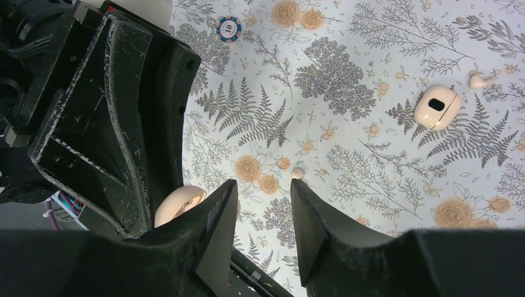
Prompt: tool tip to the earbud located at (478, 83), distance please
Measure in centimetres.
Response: My estimate: 35.0 centimetres.

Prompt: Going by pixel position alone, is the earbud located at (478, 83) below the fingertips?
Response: No.

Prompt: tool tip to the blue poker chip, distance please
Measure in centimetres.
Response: My estimate: 34.4 centimetres.

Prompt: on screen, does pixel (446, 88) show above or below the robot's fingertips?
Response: Pixel (446, 88) appears above the robot's fingertips in the photo.

